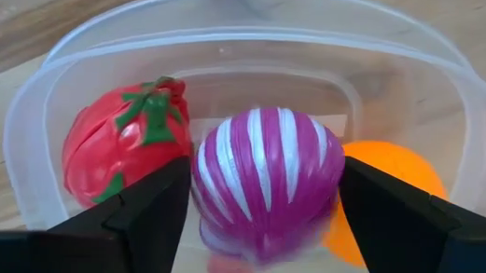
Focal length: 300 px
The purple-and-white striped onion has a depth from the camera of 3.3 inches.
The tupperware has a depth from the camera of 5.4 inches.
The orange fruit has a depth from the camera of 4.6 inches.
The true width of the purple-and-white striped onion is 1.8 inches.
